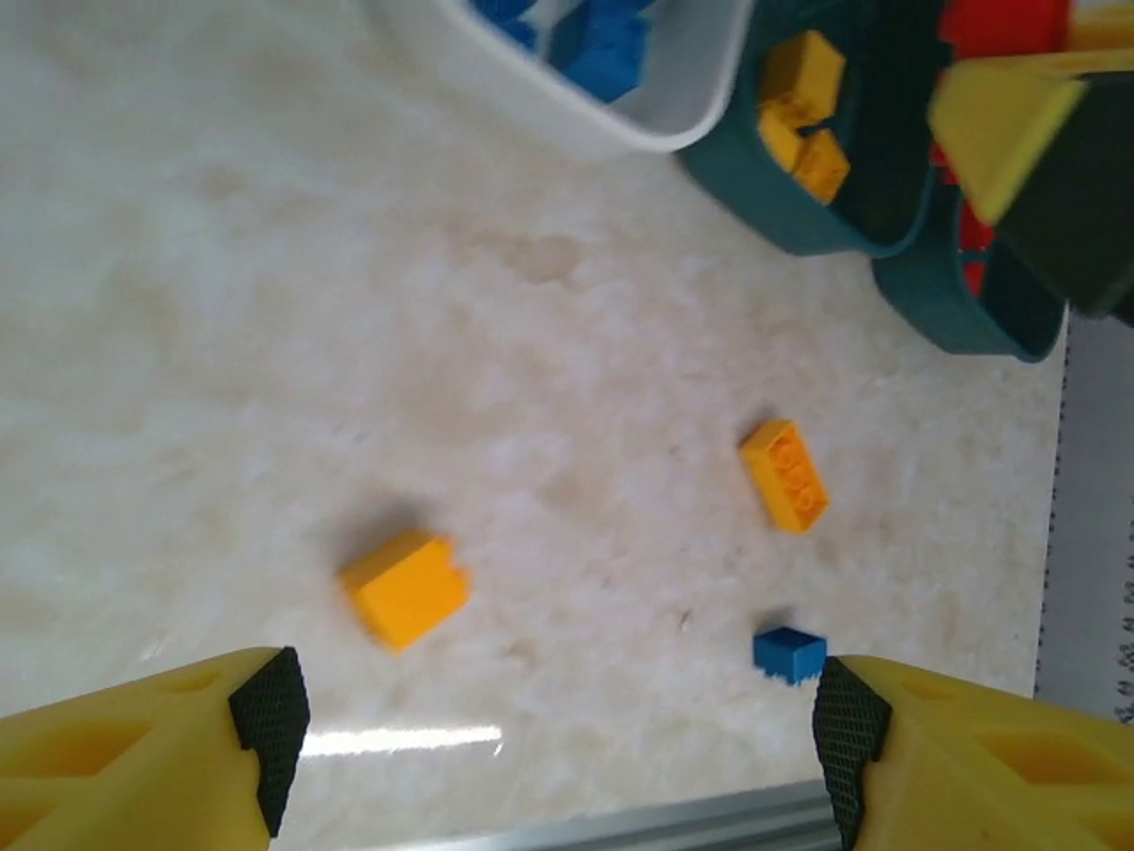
* **the orange lego @ (776, 461) - width:** 1.4 inches
* **more distant: the orange lego @ (776, 461) or the white container:** The orange lego
* **viewer distance to the blue lego @ (789, 655):** 16.0 inches
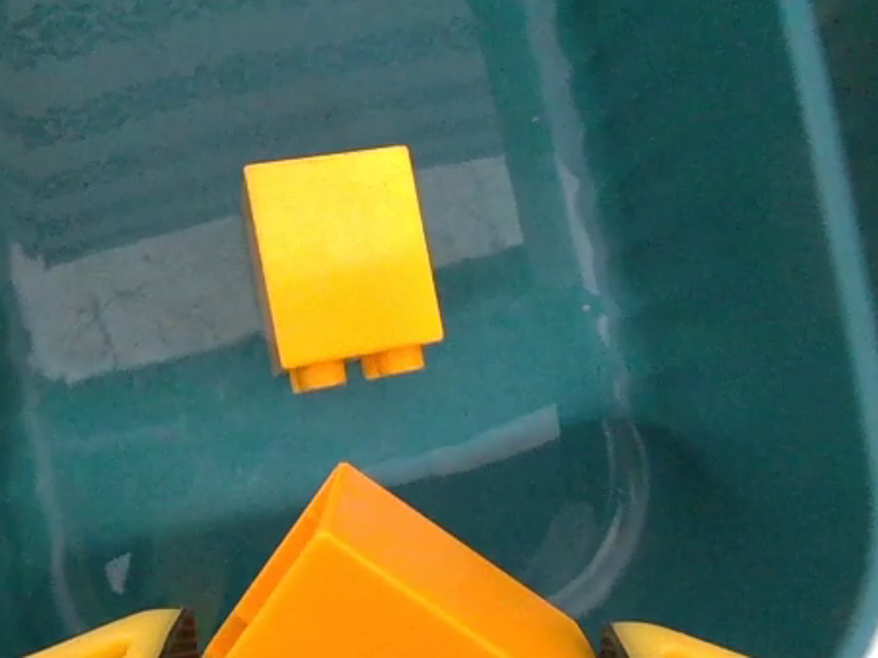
* **the orange block @ (349, 291) - width:** 1.3 inches
* **viewer distance to the orange block @ (349, 291):** 5.7 inches
